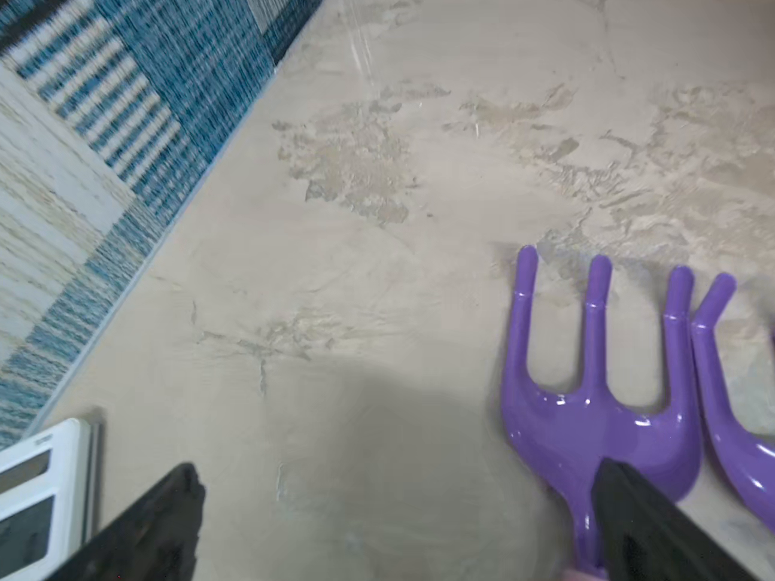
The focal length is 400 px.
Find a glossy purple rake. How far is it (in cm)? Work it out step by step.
Position in the image: (593, 443)
Edge pixels: (501, 415), (698, 403)
Span in pixels = sqrt((698 - 501)^2 + (415 - 403)^2) = 197 px
Actual span ≈ 7.5 cm
Depth = focal length * actual span / span in pixels = 400 * 7.5 / 197 = 15.2 cm
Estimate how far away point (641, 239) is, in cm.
20.1
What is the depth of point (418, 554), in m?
0.15
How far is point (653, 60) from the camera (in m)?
0.27
